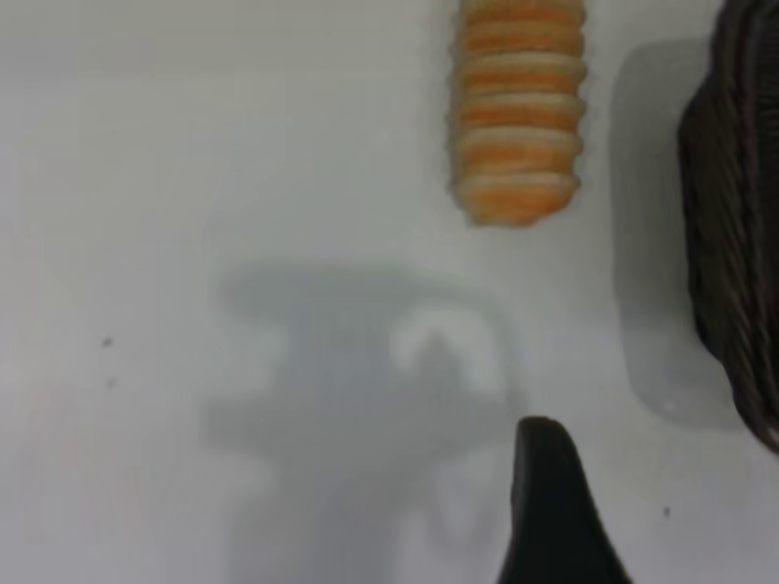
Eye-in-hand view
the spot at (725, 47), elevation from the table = 97 mm
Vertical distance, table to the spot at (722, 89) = 95 mm
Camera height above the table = 393 mm
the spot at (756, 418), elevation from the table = 101 mm
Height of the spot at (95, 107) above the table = 0 mm
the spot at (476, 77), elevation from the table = 30 mm
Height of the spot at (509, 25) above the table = 37 mm
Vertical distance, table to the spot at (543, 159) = 39 mm
